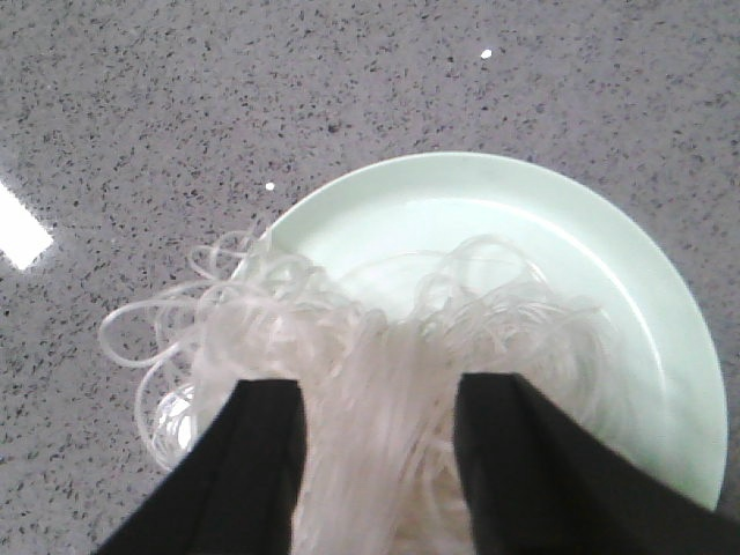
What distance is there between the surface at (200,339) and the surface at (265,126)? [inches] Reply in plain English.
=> Measured in 3D, the distance from the surface at (200,339) to the surface at (265,126) is 4.2 inches.
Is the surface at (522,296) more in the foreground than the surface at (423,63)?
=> Yes
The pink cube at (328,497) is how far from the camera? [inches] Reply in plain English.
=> I don't see the pink cube anywhere in the frame.
